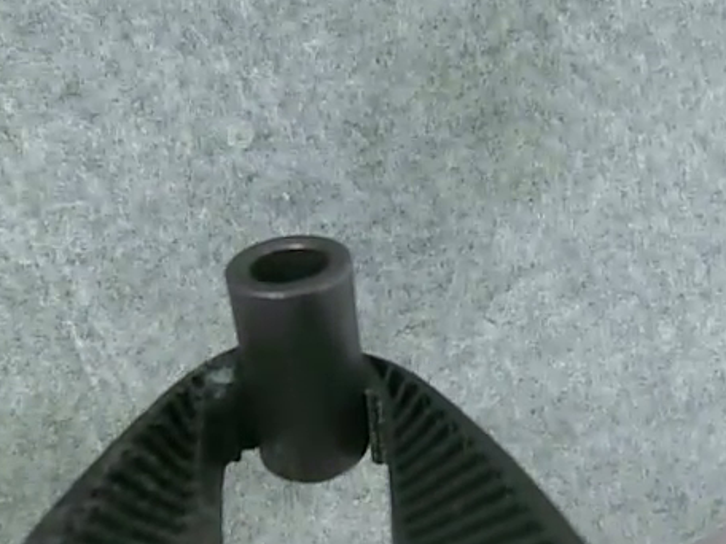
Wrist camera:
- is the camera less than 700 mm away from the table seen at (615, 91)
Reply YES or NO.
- YES
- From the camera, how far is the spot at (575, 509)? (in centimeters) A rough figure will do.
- ~30 cm
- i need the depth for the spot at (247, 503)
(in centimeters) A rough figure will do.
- ~27 cm
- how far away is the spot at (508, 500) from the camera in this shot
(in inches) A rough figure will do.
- ~4 in
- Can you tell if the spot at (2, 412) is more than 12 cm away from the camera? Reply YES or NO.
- YES
